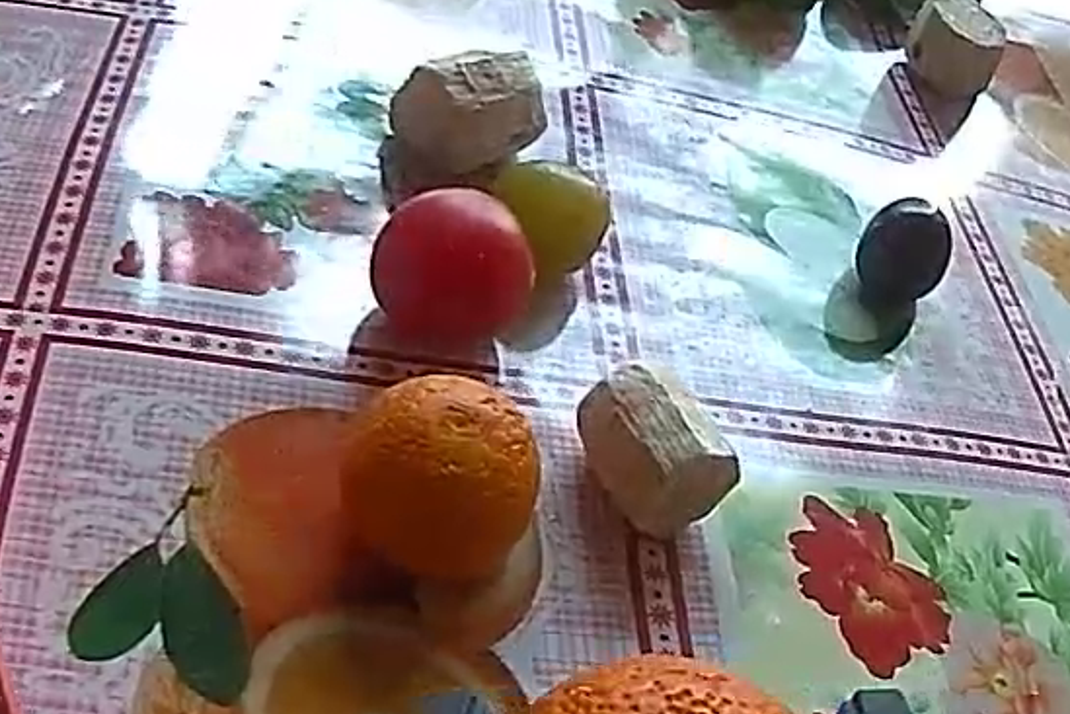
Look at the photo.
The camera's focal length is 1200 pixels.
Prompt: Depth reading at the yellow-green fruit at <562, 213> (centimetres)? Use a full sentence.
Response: The picture puts the yellow-green fruit at <562, 213> at a depth of 26.0 cm.

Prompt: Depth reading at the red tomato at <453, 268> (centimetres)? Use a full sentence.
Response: The picture puts the red tomato at <453, 268> at a depth of 23.2 cm.

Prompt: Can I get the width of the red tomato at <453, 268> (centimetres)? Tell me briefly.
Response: The red tomato at <453, 268> measures 3.2 cm across.

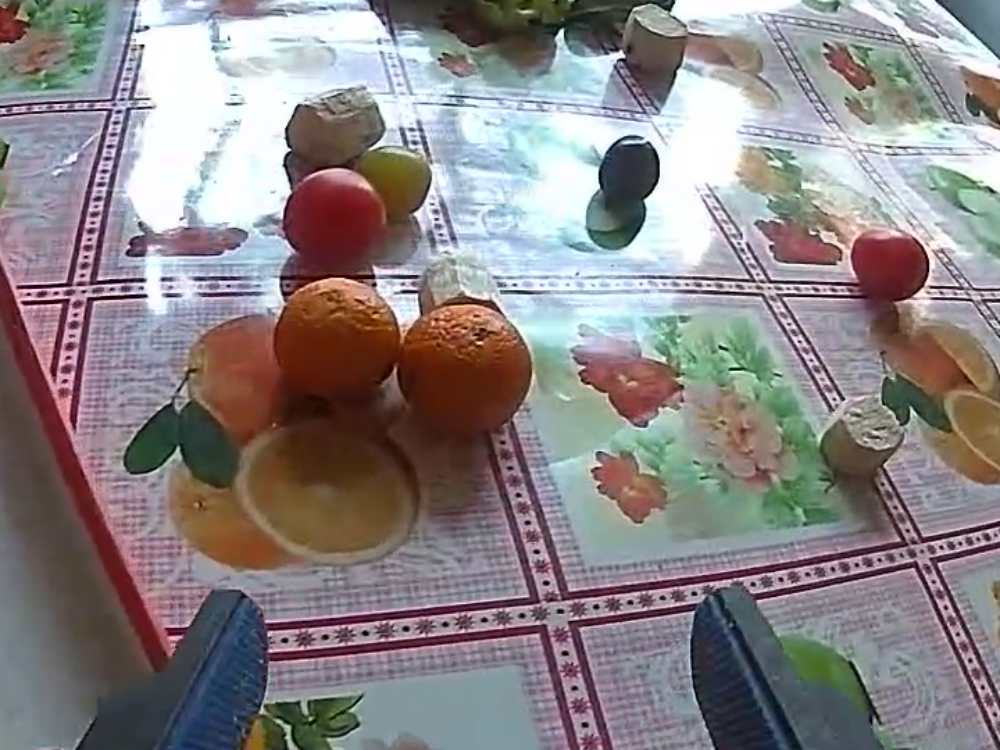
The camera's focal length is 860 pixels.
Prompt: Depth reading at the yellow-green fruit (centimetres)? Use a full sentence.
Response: The picture puts the yellow-green fruit at a depth of 29.1 cm.

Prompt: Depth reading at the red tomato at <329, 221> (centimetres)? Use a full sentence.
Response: The picture puts the red tomato at <329, 221> at a depth of 26.5 cm.

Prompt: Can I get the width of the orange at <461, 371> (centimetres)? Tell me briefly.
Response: The orange at <461, 371> measures 3.6 cm across.

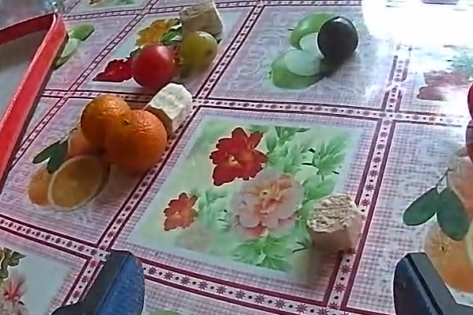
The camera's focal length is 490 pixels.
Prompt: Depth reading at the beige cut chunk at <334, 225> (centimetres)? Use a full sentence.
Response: The picture puts the beige cut chunk at <334, 225> at a depth of 20.0 cm.

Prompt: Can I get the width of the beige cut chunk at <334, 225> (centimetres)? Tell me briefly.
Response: The beige cut chunk at <334, 225> measures 2.4 cm across.

